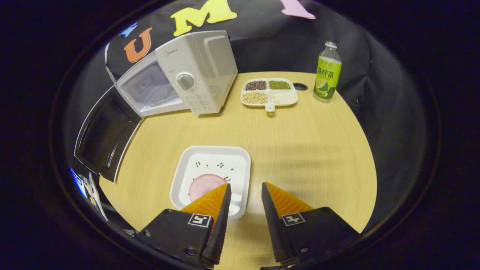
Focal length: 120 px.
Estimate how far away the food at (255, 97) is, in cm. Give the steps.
Actual span ≈ 6.7 cm
Edges: (242, 97), (267, 97)
Apparent span = 267 − 242 = 25 px
Distance = focal length × actual span ÷ apparent span = 120 × 6.7 ÷ 25 = 32.2 cm
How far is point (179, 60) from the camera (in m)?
0.157
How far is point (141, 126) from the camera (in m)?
0.387
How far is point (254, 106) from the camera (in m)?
0.297
